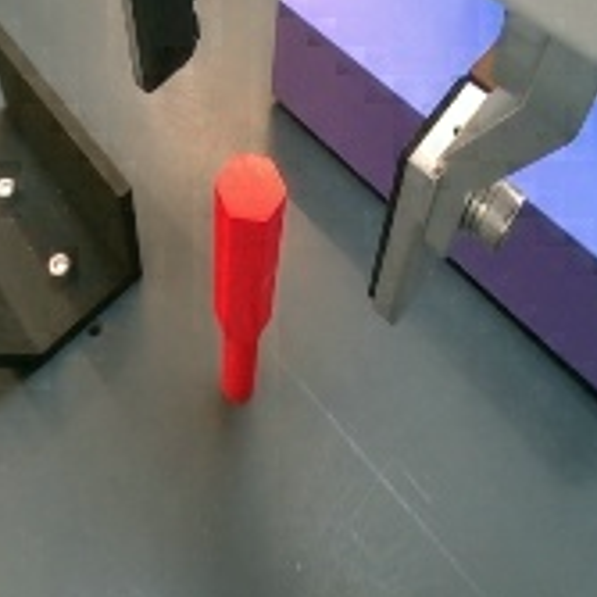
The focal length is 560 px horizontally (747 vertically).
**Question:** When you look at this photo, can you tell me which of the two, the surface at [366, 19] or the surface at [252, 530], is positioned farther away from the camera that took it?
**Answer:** the surface at [366, 19]

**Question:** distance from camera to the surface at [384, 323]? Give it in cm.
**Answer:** approximately 27.9 cm

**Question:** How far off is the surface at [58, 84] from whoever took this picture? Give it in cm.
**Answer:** approximately 32.4 cm

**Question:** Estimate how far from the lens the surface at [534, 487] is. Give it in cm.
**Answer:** approximately 25.2 cm

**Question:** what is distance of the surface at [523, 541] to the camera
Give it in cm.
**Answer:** approximately 24.1 cm

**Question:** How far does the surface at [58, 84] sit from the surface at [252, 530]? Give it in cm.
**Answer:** approximately 23.2 cm

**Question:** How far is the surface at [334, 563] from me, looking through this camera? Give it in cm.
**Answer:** approximately 22.7 cm

